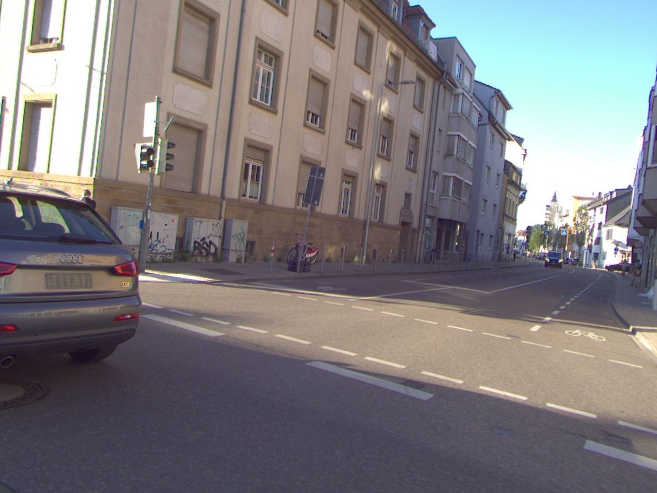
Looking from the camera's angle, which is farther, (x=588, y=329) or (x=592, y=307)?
(x=592, y=307)

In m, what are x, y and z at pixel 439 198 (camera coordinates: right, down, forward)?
(7.51, -3.11, 34.24)

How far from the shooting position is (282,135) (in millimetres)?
19248

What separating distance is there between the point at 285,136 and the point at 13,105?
859 cm

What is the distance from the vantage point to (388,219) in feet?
91.0

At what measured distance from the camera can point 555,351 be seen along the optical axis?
8621mm

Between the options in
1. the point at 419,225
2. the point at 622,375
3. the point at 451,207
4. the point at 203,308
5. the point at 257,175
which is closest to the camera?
the point at 622,375

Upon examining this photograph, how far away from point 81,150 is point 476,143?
30287 mm

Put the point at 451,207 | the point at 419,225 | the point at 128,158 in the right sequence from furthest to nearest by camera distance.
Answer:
the point at 451,207 → the point at 419,225 → the point at 128,158

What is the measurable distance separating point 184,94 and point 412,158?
59.0ft

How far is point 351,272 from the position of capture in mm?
20383

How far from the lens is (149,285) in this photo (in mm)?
4232

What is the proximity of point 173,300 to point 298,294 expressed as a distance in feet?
12.1

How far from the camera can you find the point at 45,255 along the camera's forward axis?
3636 millimetres

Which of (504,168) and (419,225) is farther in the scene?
(504,168)

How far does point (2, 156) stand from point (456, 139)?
26.4m

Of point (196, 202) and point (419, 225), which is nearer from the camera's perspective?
point (196, 202)

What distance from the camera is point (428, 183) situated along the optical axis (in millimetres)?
31889

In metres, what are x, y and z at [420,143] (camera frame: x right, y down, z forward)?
(5.60, -6.04, 30.79)

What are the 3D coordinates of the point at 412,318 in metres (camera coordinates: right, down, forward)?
(1.71, 1.39, 10.34)

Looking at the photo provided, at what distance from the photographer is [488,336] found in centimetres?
915

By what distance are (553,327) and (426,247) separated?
22.2m

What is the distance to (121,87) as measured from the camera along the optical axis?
13.6 meters
